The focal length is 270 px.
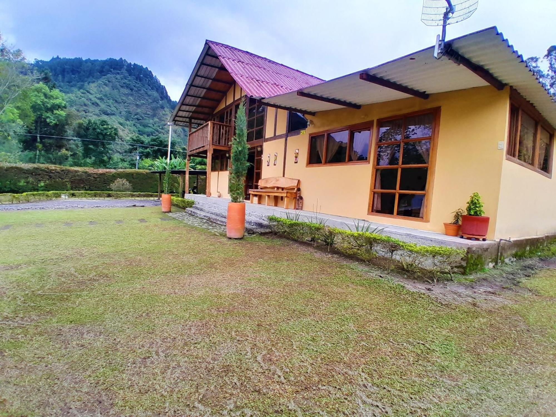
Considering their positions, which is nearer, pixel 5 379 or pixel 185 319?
pixel 5 379

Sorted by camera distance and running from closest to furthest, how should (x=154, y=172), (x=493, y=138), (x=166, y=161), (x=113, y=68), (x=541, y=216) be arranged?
(x=493, y=138)
(x=541, y=216)
(x=154, y=172)
(x=166, y=161)
(x=113, y=68)

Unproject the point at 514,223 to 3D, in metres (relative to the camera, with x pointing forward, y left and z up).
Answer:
(5.22, -4.55, -0.29)

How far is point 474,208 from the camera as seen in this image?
4.48 m

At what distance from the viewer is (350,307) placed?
2.97 metres

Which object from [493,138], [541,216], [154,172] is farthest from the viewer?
[154,172]

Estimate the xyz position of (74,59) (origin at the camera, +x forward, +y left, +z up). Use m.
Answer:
(48.03, 36.01, 26.41)

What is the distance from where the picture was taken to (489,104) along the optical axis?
15.2ft

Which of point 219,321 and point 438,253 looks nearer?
point 219,321

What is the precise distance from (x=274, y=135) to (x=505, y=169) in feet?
22.6

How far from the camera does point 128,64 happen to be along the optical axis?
53094 millimetres

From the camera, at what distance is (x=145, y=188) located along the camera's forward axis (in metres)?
22.2

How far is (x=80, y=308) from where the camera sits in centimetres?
272

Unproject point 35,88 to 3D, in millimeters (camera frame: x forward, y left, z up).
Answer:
(28250, 25291, 12493)

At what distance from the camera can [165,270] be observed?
13.1 ft

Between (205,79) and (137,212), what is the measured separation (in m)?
6.78

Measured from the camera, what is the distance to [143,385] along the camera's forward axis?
5.64ft

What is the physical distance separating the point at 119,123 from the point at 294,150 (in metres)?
42.9

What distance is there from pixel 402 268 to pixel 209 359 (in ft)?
11.2

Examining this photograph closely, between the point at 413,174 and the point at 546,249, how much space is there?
12.7ft

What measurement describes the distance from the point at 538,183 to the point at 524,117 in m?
1.73

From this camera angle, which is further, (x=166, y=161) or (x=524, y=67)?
(x=166, y=161)

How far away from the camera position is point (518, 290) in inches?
146
